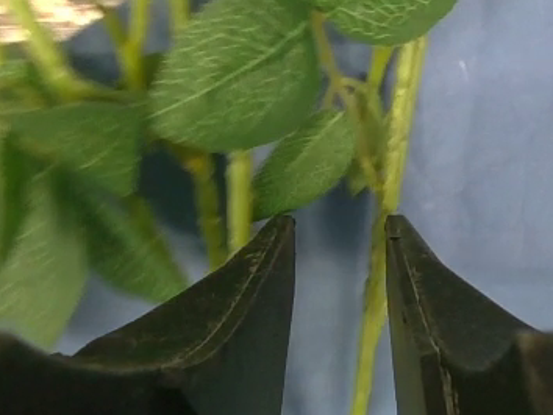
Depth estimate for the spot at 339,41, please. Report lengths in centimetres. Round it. Measured from the camera, the spot at 339,41 is 15 cm away.
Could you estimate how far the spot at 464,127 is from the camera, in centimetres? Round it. The estimated depth of the spot at 464,127 from the camera is 16 cm.
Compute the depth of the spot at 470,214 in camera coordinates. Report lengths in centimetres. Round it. The spot at 470,214 lies at roughly 17 cm from the camera.
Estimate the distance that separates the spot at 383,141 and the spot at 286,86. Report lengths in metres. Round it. As the crow flies, the spot at 383,141 to the spot at 286,86 is 0.04 m.
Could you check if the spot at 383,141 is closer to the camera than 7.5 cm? No.
